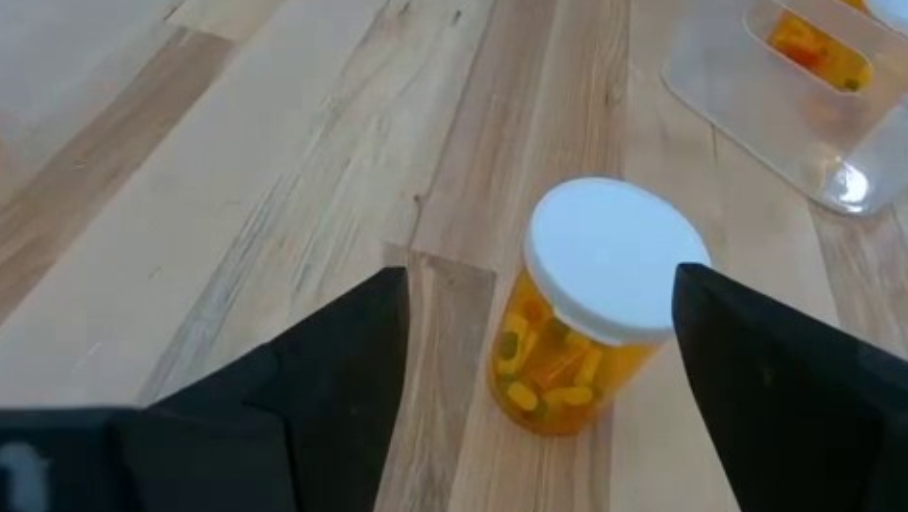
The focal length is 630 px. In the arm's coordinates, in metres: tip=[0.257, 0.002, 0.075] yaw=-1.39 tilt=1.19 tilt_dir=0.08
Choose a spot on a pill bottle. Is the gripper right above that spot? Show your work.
Pill bottle: at (587, 324)
Where the gripper would land: (452, 496)
Error right in the picture ≈ 0.019 m
Error up in the picture ≈ 0.016 m
Picture right, in the arm's axes = (cos(yaw), sin(yaw)) = (cos(-1.39), sin(-1.39)) = (0.180, -0.984)
Picture up, in the arm's axes = (-sin(yaw), cos(yaw)) = (0.984, 0.180)
Move = error right × picture right + error up × picture up = 0.019 × (0.180, -0.984) + 0.016 × (0.984, 0.180) = (0.019, -0.016) m
New position = tip + move = (0.257, 0.002) + (0.019, -0.016) = (0.276, -0.014) m
Length of the move = √(0.019² + (-0.016)²) = 0.025 m
Lined up (within 0.02 m)? 0.025 ≥ 0.02, so no
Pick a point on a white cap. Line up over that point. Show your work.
White cap: at (612, 237)
Where the gripper would land: (452, 496)
Error right in the picture ≈ 0.025 m
Error up in the picture ≈ 0.038 m
Picture right, in the arm's axes = (cos(yaw), sin(yaw)) = (cos(-1.39), sin(-1.39)) = (0.180, -0.984)
Picture up, in the arm's axes = (-sin(yaw), cos(yaw)) = (0.984, 0.180)
Move = error right × picture right + error up × picture up = 0.025 × (0.180, -0.984) + 0.038 × (0.984, 0.180) = (0.042, -0.018) m
New position = tip + move = (0.257, 0.002) + (0.042, -0.018) = (0.299, -0.016) m
Length of the move = √(0.042² + (-0.018)²) = 0.046 m
Already lined up (within 0.02 m)? 0.046 ≥ 0.02, so no
